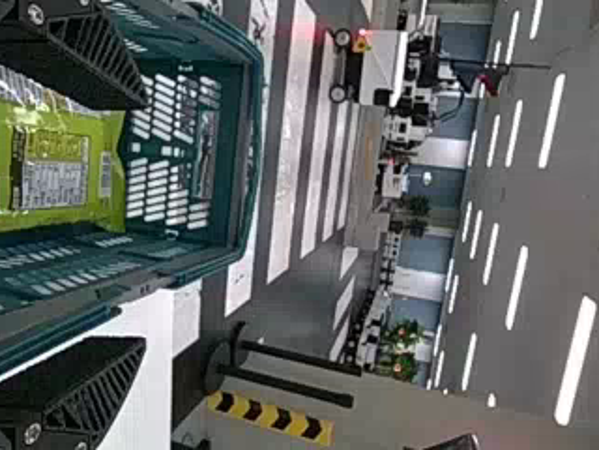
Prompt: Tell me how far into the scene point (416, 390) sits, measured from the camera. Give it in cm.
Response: 287.1 centimeters.

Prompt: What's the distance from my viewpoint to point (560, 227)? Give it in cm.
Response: 461.6 centimeters.

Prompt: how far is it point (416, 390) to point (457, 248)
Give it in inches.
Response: 410.9 inches.

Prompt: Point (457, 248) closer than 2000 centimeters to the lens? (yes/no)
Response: Yes.

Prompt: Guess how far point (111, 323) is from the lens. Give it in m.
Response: 0.470 meters.

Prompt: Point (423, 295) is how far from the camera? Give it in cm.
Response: 1420.0 centimeters.

